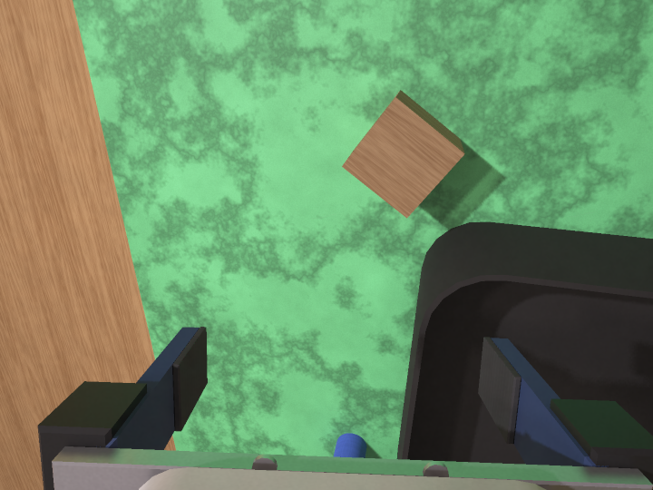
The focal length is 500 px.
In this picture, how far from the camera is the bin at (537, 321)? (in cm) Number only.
37.2
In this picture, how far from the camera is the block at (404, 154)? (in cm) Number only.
29.6
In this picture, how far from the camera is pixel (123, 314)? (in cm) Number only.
126.1
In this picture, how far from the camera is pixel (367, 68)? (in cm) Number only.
33.1
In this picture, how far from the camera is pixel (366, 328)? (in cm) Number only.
40.5
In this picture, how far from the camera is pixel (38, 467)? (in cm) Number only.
154.8
